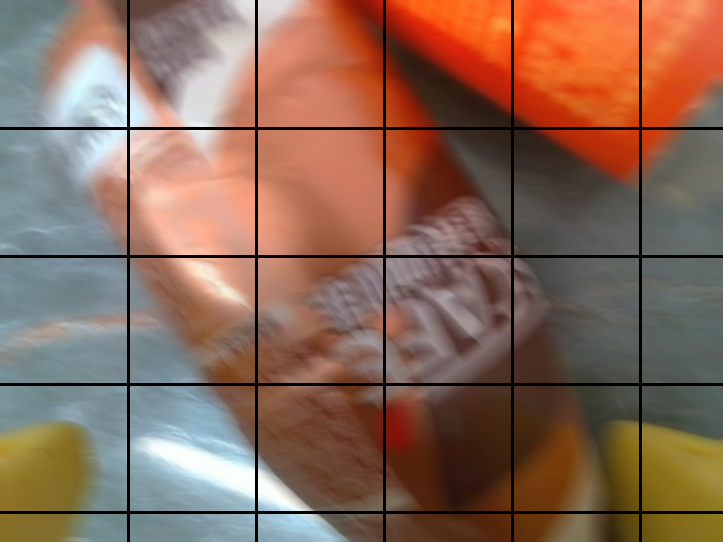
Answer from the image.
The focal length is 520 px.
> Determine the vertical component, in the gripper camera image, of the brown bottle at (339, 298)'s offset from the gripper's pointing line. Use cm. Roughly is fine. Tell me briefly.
Approximately 4cm up.
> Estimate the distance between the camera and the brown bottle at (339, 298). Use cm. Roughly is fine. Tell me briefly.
Close to 7cm.
